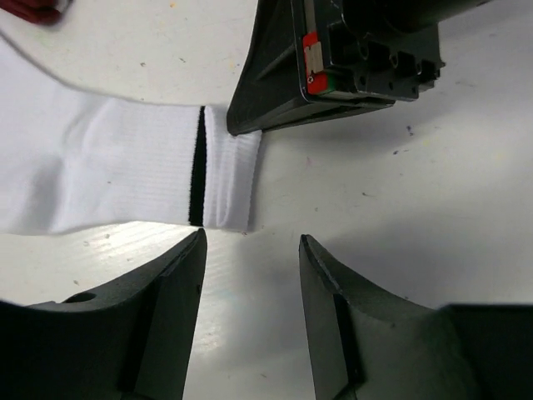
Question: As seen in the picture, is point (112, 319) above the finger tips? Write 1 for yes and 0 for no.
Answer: 0

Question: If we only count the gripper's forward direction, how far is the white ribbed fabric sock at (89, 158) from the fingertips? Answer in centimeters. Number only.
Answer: 6.8

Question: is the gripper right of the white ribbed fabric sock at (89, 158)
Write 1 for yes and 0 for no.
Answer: 1

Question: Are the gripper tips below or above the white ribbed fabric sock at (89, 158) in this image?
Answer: below

